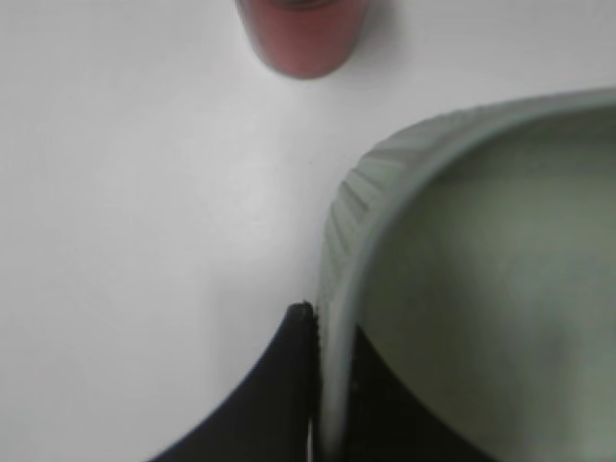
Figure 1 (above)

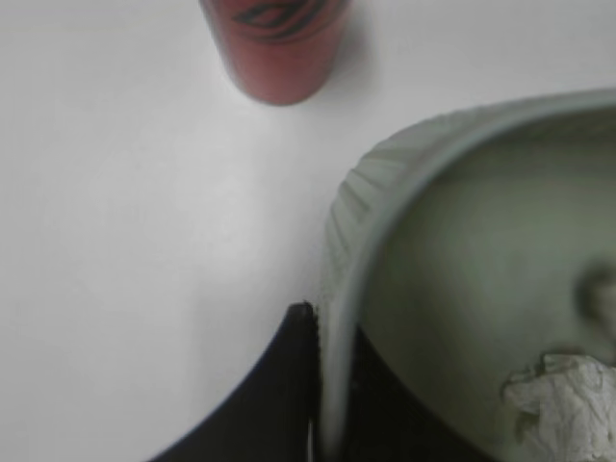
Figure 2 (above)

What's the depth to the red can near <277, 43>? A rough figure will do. About 6 inches.
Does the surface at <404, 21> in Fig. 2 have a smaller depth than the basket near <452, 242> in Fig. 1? No.
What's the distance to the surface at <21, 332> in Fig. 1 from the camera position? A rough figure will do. About 9 inches.
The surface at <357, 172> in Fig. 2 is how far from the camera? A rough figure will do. About 9 inches.
